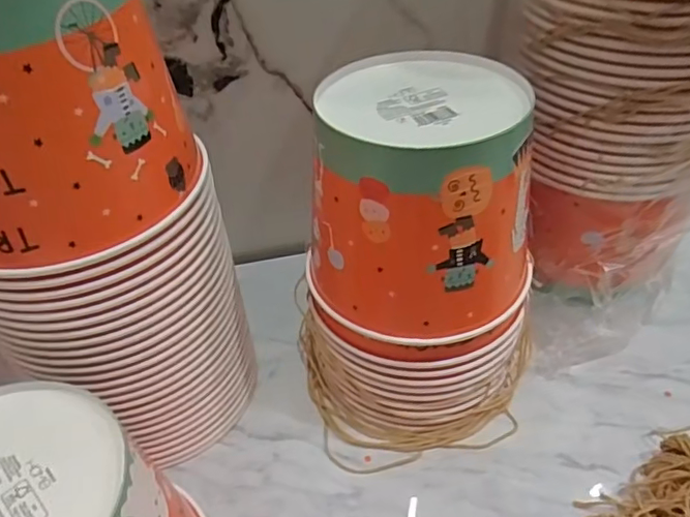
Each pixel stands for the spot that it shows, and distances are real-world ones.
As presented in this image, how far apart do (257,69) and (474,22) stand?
0.19 meters

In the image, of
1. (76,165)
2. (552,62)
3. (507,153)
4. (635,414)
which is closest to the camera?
(76,165)

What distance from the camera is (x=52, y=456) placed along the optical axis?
11.56 inches

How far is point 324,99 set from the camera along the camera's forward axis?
363 mm

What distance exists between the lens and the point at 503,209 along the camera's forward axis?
13.34 inches

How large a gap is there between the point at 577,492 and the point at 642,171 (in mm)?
229

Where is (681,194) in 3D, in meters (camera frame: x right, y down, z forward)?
(0.233, -0.044, 0.401)

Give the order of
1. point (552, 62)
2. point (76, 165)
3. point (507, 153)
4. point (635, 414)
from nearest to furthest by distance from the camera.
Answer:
point (76, 165) → point (507, 153) → point (552, 62) → point (635, 414)

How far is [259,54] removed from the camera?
0.47m

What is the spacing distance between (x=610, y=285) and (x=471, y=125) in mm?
214

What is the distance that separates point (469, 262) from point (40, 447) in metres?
0.25

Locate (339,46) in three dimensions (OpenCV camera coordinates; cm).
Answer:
(-0.4, -17.8, 48.5)

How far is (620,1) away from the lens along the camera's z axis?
346 mm

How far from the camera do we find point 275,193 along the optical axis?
0.54 metres

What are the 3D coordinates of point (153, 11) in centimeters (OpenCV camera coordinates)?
(-14.4, -18.6, 43.7)

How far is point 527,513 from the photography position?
1.286ft

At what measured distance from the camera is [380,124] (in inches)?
13.43

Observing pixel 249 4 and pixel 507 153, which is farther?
pixel 249 4

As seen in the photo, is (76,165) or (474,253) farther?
(474,253)

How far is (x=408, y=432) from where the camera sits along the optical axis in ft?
1.44

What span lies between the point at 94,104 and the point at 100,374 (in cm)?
16.5

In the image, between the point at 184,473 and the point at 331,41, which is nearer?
the point at 184,473

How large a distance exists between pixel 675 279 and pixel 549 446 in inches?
8.62
